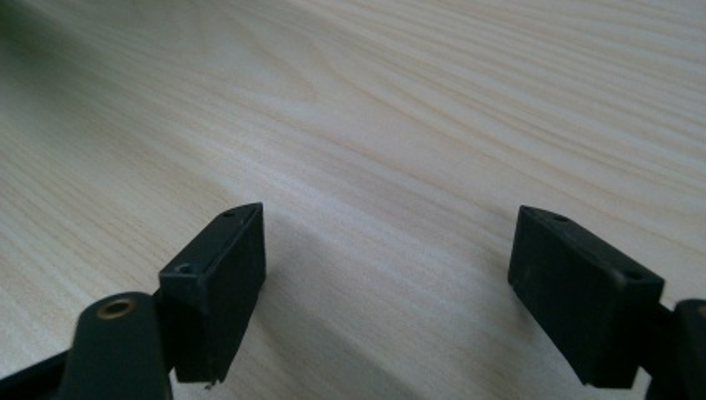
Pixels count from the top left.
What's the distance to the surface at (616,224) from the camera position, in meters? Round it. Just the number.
0.11

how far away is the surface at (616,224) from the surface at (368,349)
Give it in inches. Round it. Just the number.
3

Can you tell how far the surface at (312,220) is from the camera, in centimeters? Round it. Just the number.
11

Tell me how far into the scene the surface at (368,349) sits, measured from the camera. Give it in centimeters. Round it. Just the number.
10

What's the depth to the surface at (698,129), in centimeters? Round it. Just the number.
13

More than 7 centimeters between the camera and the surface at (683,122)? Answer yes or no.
yes

